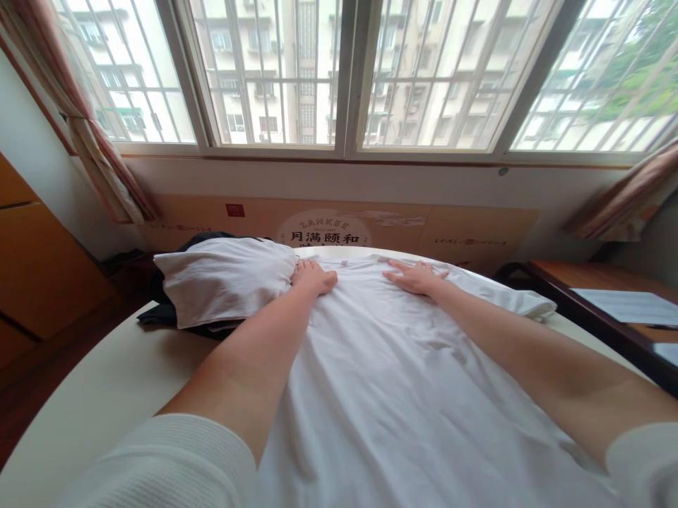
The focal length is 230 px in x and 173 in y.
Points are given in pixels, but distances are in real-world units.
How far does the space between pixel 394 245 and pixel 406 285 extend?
3.272ft

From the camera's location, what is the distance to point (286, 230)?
1.397 metres

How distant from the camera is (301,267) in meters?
0.543

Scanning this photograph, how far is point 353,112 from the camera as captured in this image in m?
1.047

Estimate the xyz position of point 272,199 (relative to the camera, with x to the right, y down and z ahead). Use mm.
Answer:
(-381, -411, 1266)

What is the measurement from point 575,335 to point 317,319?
42.4 centimetres

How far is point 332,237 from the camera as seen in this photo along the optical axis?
1424 mm

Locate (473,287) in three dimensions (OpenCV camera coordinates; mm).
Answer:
(283, 95, 504)

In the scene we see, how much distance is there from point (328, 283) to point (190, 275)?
0.254 m

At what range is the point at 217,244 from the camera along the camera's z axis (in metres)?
0.390

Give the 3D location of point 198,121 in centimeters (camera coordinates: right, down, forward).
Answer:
(-69.0, -86.4, 105.6)

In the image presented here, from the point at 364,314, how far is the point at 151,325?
0.364 meters

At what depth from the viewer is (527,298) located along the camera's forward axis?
1.536 feet

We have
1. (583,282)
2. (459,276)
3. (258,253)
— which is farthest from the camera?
(583,282)

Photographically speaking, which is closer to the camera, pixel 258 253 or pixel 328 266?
pixel 258 253

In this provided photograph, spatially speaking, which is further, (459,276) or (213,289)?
(459,276)

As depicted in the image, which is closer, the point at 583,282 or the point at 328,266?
the point at 328,266

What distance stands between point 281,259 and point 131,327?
11.46 inches

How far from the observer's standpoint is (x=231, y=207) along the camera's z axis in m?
1.304

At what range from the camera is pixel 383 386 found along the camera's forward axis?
284mm

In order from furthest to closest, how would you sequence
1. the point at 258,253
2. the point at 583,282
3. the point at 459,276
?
1. the point at 583,282
2. the point at 459,276
3. the point at 258,253

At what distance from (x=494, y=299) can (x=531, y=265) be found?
1.111m

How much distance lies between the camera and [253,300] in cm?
32.8
